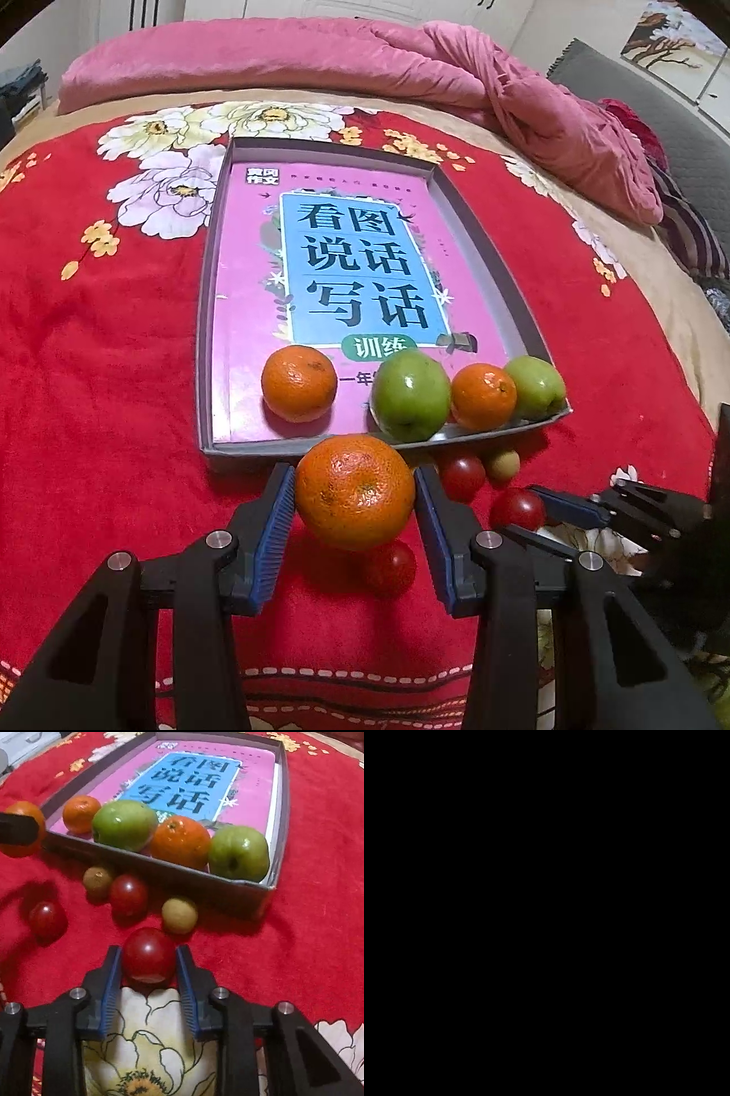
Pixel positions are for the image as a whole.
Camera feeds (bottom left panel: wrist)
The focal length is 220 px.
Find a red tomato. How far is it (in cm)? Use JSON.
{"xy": [149, 954], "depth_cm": 11.0}
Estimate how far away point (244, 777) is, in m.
0.22
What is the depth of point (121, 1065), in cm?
9.4
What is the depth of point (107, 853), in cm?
14.9
